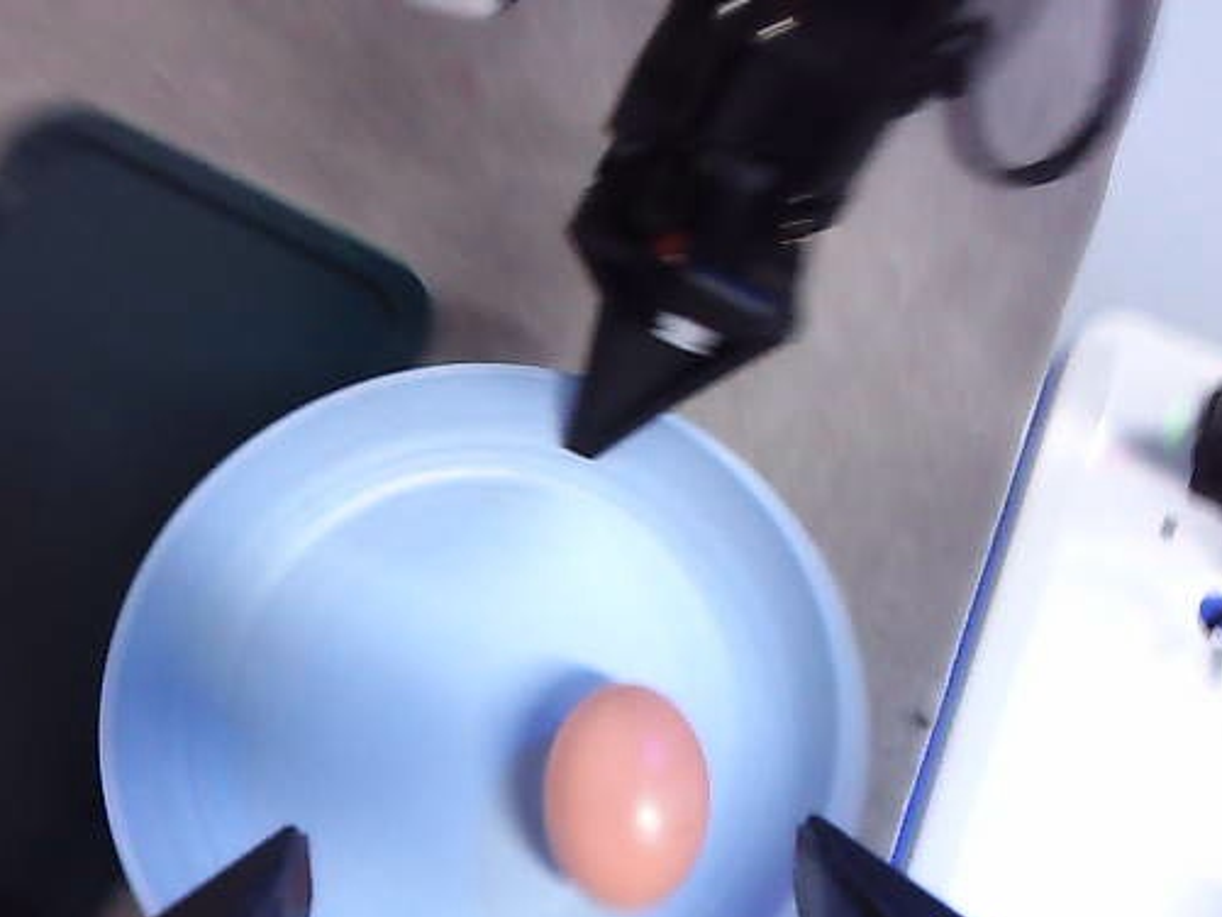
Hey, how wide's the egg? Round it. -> Approximately 4 cm.
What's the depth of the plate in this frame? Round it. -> Approximately 34 cm.
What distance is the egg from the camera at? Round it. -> Approximately 28 cm.
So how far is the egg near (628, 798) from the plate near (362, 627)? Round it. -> Approximately 10 cm.
